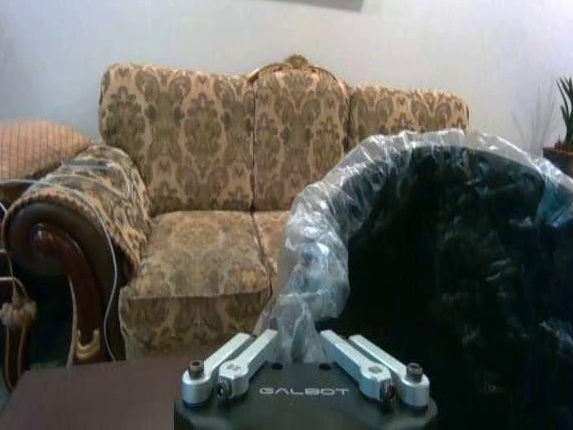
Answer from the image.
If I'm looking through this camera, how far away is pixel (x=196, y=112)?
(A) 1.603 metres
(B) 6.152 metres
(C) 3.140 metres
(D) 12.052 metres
(A) 1.603 metres
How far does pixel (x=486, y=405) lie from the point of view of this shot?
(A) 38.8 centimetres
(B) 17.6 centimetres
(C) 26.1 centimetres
(C) 26.1 centimetres
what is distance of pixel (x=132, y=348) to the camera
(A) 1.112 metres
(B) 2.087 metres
(A) 1.112 metres
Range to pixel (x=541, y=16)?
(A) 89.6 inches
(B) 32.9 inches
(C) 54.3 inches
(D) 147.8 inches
(A) 89.6 inches
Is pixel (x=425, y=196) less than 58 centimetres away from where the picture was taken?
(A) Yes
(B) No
(A) Yes
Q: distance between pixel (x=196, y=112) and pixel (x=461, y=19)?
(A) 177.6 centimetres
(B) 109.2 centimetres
(A) 177.6 centimetres
